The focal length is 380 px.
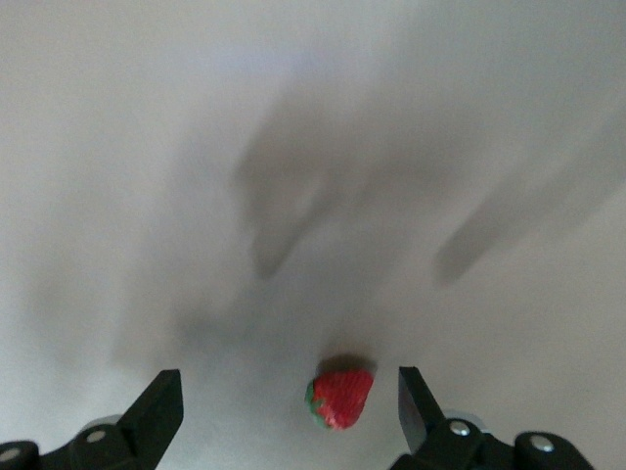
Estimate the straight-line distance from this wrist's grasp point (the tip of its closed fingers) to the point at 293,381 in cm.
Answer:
5.9

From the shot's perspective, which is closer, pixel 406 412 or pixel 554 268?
pixel 406 412

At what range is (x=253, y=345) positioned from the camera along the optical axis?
0.208 m

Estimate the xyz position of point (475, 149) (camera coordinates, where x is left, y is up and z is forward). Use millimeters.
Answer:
(-66, 36, 154)

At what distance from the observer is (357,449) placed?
238 mm

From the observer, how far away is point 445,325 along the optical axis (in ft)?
0.631

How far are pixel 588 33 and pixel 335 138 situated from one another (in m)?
0.097

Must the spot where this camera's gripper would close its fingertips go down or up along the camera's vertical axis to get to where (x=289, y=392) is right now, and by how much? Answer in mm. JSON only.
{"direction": "down", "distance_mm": 32}

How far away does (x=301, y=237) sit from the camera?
0.177m

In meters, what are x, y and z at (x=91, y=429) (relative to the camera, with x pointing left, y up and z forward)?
(0.063, -0.054, 0.105)

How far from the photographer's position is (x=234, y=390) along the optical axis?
0.736 ft

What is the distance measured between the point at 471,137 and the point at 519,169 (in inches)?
0.99

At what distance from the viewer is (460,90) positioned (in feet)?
0.475

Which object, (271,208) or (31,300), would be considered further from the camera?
(31,300)

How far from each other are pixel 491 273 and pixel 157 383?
0.492 ft

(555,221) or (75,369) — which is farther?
(75,369)

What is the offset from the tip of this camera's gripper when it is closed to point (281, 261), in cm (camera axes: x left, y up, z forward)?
(0.6, 4.7, 2.0)

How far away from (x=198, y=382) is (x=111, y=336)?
5.6 cm

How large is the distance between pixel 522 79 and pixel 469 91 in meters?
0.020

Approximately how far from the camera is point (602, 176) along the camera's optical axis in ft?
0.507

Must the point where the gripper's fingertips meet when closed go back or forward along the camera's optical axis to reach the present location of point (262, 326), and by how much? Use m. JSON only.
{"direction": "forward", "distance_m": 0.038}

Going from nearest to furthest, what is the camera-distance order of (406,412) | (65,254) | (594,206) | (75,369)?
1. (406,412)
2. (594,206)
3. (65,254)
4. (75,369)

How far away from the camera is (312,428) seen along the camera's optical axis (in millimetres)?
233

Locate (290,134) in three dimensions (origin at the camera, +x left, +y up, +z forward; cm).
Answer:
(1.1, 4.2, 15.7)

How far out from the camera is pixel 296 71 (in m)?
0.146

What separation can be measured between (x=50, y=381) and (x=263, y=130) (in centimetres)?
21.1

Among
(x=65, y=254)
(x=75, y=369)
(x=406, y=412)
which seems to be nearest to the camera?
(x=406, y=412)
